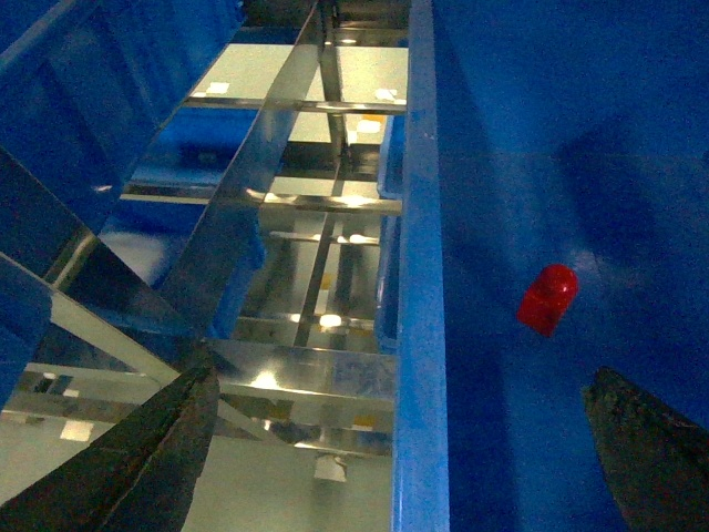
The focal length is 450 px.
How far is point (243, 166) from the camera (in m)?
0.481
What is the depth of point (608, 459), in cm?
9.1
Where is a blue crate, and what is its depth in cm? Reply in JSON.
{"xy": [94, 77], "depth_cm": 42.7}
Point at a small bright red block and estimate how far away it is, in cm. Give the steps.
Pixel: (552, 293)
Edge pixels: (531, 286), (566, 308)
Size in pixels = √((566 - 531)² + (308 - 286)²) = 41 px
Actual size ≈ 3.0 cm
Distance from the camera = focal length · actual size / size in pixels = 450 · 3.0 / 41 = 32.9 cm
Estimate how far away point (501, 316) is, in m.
0.374
